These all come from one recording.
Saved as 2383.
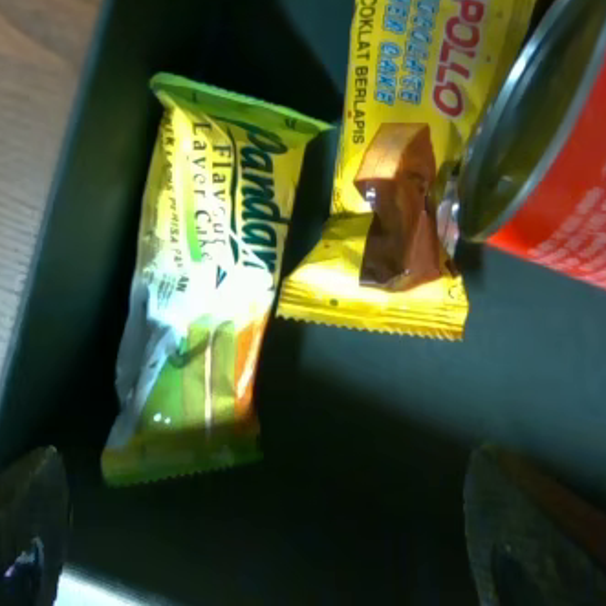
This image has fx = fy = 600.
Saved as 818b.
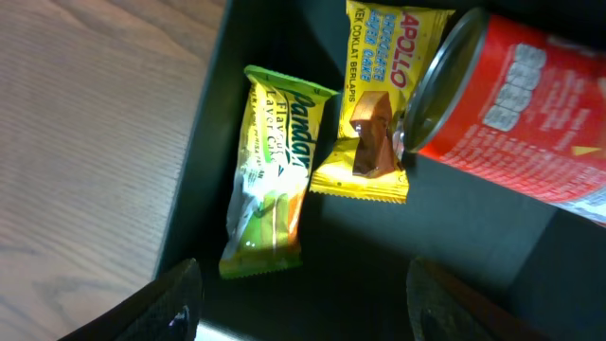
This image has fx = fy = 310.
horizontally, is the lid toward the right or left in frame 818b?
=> right
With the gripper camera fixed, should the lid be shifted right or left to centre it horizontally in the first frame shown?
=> left
